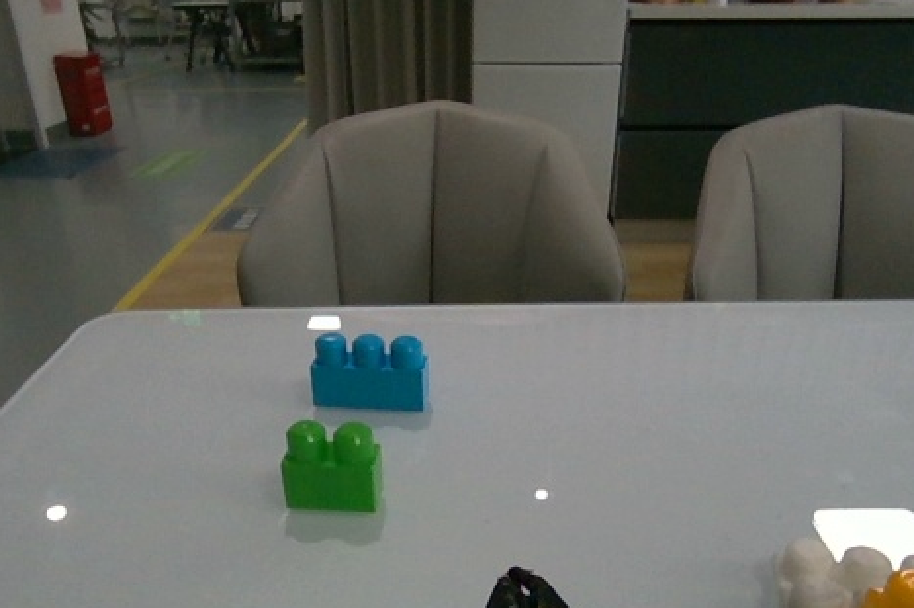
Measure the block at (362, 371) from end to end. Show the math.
Physical size ≈ 9.5 cm
Edge pixels: (311, 369), (425, 374)
Apparent size = √((425 − 311)² + (374 − 369)²) = 114 px
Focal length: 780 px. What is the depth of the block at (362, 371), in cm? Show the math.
Depth = focal length × physical size ÷ apparent size = 780 × 9.5 ÷ 114 = 65.0 cm
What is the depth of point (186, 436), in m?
0.64
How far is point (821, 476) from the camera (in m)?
0.58
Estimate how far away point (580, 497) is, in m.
0.56
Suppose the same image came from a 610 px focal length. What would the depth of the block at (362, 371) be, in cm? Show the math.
Depth = focal length × physical size ÷ apparent size = 610 × 9.5 ÷ 114 = 50.8 cm
